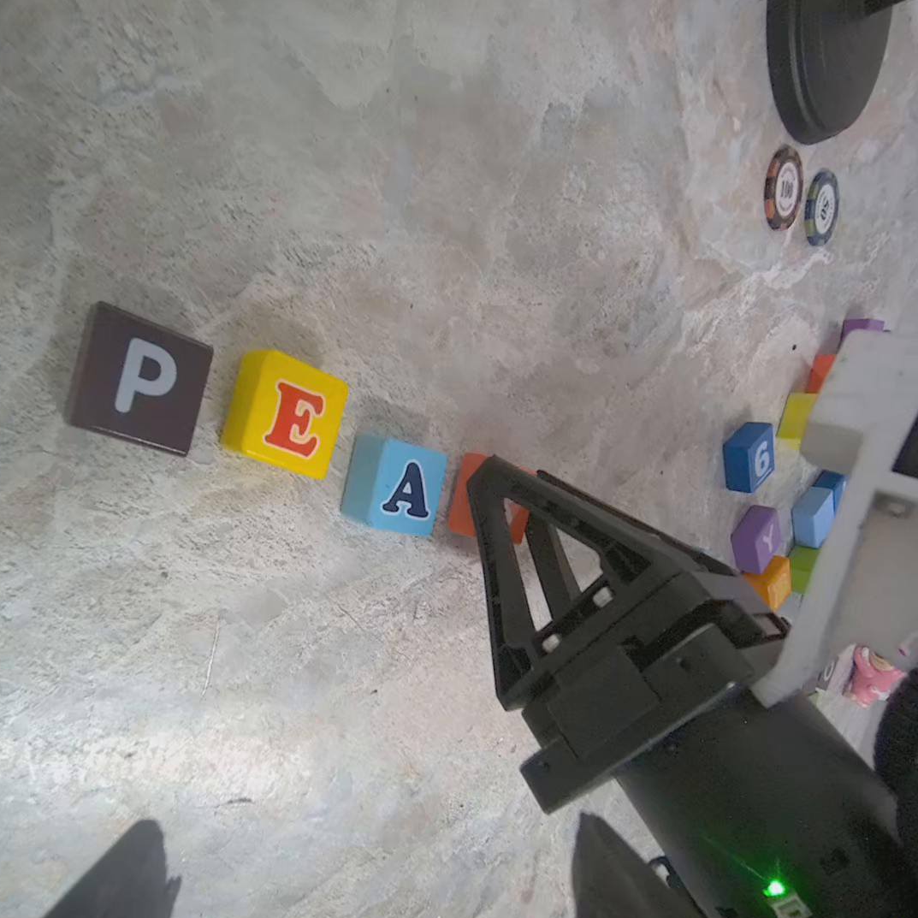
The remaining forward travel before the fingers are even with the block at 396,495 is one hundred twelve millimetres.
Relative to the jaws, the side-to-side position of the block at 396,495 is seven millimetres right.
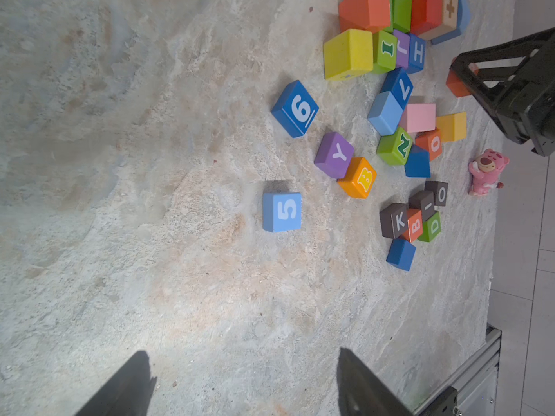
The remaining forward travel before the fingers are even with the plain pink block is two hundred forty-five millimetres.
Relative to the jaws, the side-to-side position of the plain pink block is one hundred ninety-five millimetres right.
